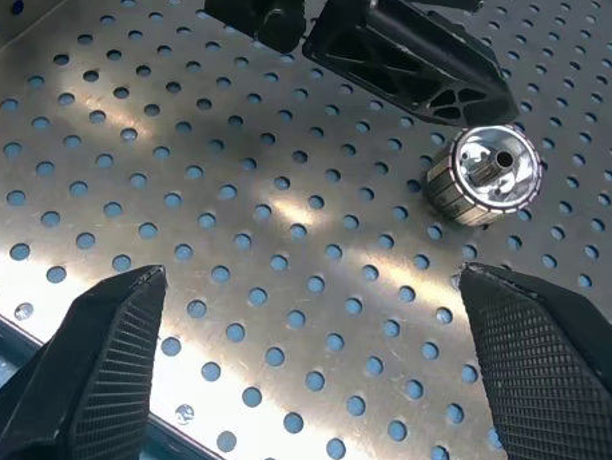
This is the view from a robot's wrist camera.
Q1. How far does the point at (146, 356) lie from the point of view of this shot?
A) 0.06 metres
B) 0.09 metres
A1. B

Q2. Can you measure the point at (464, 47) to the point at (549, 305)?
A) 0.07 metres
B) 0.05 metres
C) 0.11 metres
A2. C

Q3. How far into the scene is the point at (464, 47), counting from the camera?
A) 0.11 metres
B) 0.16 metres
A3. B

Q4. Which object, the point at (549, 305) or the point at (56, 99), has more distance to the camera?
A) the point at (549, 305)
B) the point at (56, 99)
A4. B

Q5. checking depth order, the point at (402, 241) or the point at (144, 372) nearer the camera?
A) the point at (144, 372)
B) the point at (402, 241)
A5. A

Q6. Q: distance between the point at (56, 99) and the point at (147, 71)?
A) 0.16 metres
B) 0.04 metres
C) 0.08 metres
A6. B

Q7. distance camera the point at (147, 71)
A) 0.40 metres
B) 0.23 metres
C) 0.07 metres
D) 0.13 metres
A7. B

